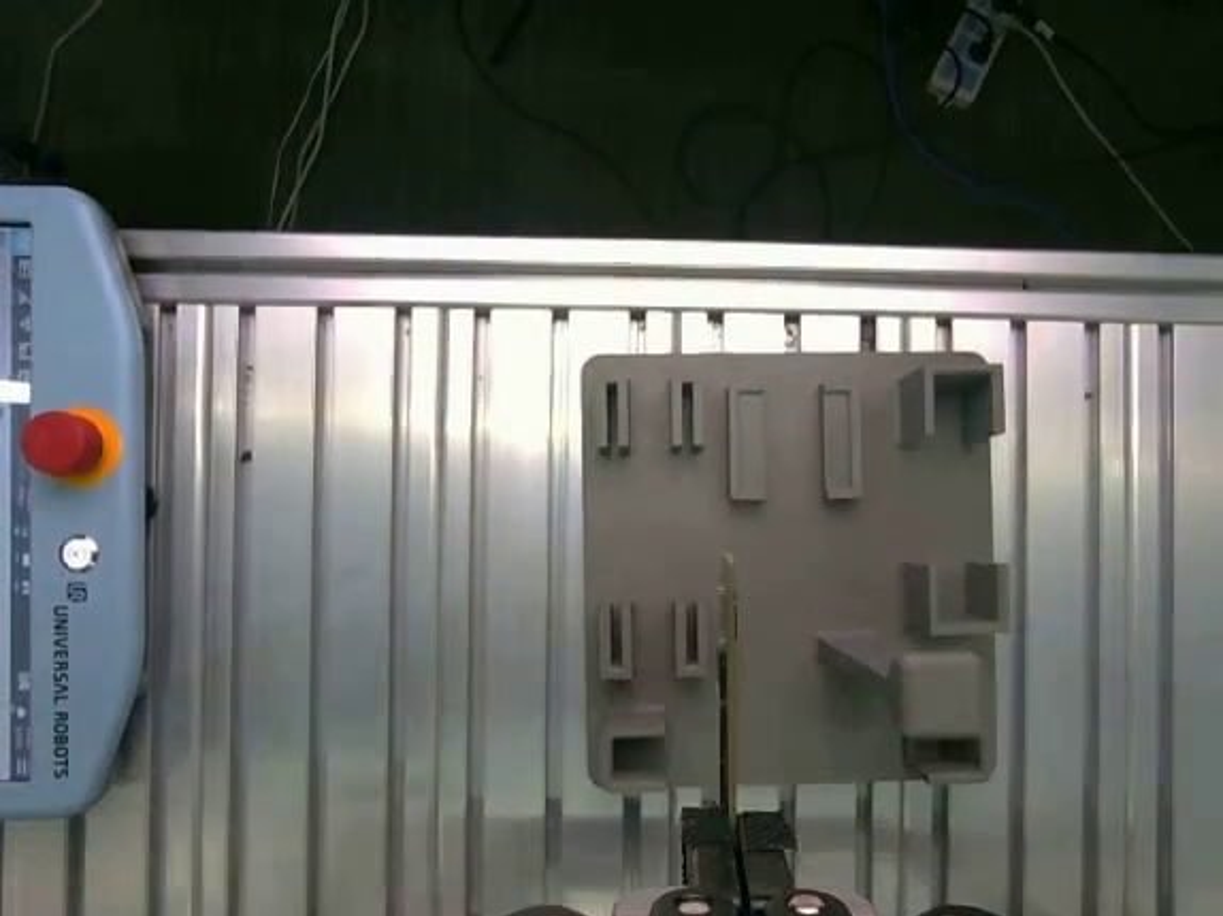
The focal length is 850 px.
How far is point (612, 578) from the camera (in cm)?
42.2
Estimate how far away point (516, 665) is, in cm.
42.9
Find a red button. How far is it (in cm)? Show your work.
Pixel: (64, 446)
Endpoints: (62, 412), (62, 476)
Size in pixels = 476 - 412 = 64 px
True size ≈ 2.8 cm
Distance = focal length · true size / size in pixels = 850 · 2.8 / 64 = 37.2 cm
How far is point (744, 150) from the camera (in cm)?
127.2
